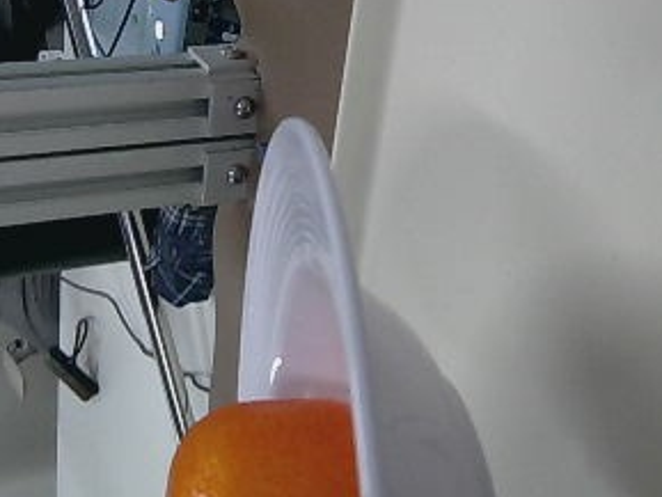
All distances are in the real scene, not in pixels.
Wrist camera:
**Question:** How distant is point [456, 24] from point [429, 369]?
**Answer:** 15.2 centimetres

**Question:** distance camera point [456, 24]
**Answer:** 33.0 centimetres

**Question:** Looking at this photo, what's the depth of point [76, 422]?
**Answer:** 136.9 centimetres

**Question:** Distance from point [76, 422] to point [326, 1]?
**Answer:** 106.9 centimetres

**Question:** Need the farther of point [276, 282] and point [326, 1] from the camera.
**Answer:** point [326, 1]

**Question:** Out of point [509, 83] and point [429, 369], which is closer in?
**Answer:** point [429, 369]

